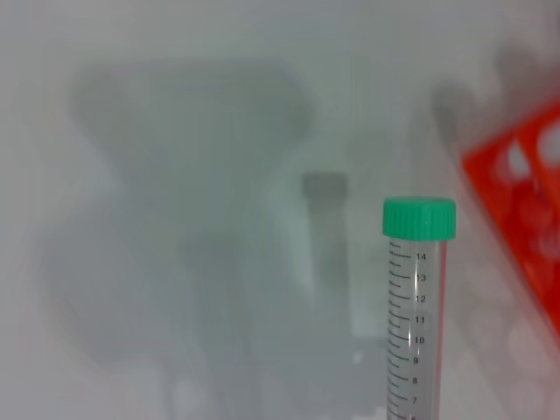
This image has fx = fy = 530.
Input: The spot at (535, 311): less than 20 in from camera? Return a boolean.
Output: True
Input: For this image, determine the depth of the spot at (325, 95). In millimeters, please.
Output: 255 mm
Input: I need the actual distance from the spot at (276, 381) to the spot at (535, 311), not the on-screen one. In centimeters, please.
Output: 12.7 cm
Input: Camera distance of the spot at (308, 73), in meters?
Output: 0.254 m
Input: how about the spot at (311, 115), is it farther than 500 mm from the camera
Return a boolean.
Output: False
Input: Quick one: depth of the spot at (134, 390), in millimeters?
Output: 237 mm
